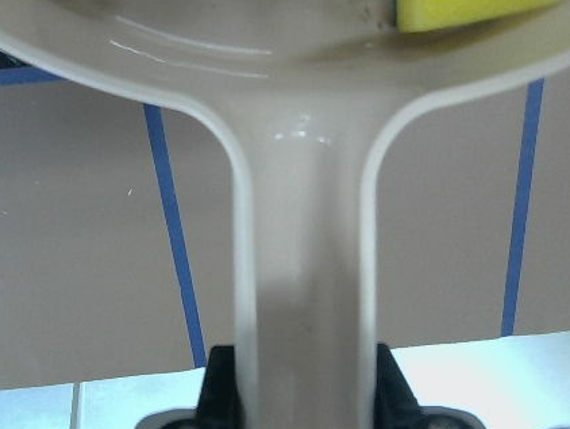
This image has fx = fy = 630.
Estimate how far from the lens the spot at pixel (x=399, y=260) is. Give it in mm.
454 mm, roughly.
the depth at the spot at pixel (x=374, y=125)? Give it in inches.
That's 5 in.
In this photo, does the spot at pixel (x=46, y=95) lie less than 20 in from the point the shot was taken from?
Yes
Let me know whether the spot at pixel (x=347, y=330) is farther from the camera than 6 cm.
Yes
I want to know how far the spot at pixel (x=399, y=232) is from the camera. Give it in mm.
Around 443 mm.
